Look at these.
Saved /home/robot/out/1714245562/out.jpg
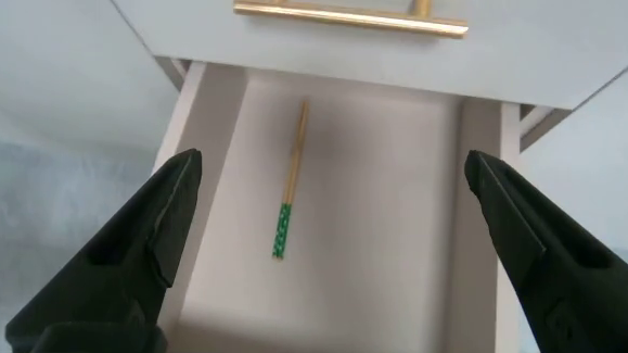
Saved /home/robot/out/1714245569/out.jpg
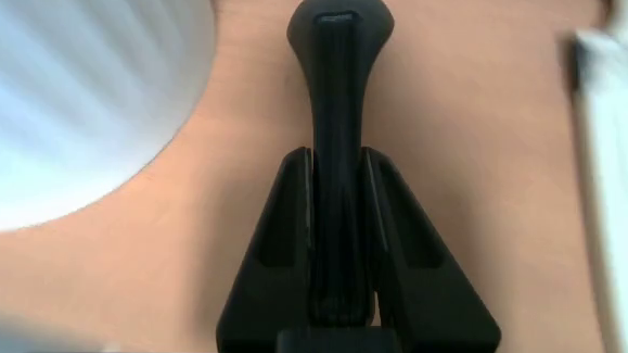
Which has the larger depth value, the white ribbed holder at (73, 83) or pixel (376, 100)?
pixel (376, 100)
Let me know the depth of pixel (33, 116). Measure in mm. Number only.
110
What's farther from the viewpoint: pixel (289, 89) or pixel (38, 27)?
pixel (289, 89)
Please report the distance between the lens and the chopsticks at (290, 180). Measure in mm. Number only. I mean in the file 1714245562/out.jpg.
455
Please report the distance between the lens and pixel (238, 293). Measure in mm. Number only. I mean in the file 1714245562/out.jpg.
430
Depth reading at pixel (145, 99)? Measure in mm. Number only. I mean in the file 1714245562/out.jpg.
420
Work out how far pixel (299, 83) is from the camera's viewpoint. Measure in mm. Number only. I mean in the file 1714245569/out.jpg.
158
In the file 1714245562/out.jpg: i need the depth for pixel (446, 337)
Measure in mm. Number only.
395
